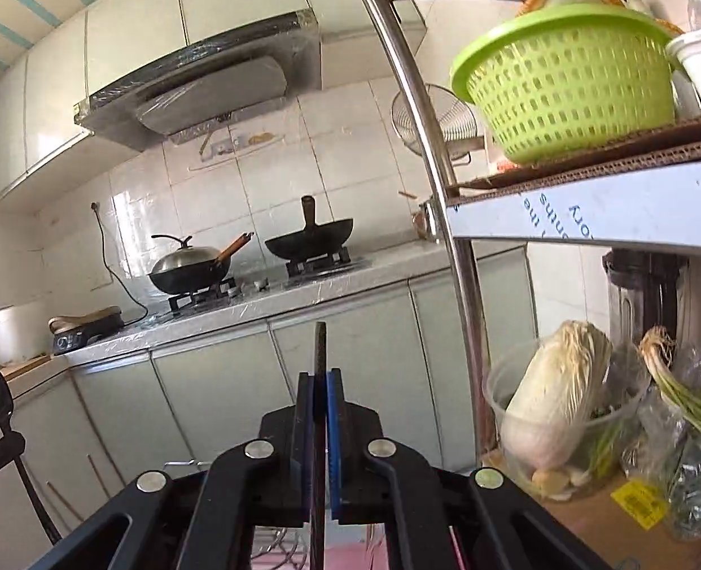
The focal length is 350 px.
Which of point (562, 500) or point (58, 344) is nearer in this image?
point (562, 500)

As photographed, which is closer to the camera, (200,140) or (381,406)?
(381,406)

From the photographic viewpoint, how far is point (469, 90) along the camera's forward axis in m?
0.234

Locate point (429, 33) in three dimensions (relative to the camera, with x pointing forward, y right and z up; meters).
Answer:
(0.983, 0.307, 0.899)

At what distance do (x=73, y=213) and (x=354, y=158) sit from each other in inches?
56.78

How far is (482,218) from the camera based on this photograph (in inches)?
13.45

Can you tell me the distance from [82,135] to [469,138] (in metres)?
1.318

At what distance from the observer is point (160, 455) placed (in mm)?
947

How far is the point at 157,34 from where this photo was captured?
893 millimetres

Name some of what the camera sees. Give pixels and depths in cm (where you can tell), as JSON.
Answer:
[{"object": "green basket", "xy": [565, 88], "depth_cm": 15.0}, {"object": "cabbage", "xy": [553, 405], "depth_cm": 34.2}, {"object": "steel shelf post", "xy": [435, 190], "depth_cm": 45.0}, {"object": "thin dark stick", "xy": [319, 348]}, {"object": "cardboard box", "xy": [655, 552]}]

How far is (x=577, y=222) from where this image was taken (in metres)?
0.193

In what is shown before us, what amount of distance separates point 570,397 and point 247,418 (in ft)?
2.868

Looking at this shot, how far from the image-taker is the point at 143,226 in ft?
4.528

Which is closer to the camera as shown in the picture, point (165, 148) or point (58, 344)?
point (58, 344)

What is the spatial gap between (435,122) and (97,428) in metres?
1.345

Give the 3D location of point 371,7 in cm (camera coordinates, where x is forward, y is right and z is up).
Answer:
(40.0, 4.3, 42.0)

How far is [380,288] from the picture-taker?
92.3 centimetres

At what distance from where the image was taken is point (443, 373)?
0.969 meters
